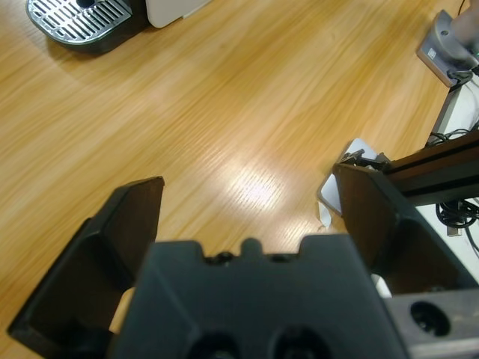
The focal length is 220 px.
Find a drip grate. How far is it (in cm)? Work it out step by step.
Pixel: (79, 19)
Edges: (33, 21), (123, 21)
Apparent size = 123 - 33 = 90 px
Real size: about 8.3 cm
Distance from the camera = focal length * real size / apparent size = 220 * 8.3 / 90 = 20.3 cm
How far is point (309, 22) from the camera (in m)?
0.335
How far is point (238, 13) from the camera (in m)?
0.300
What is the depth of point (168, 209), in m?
0.226
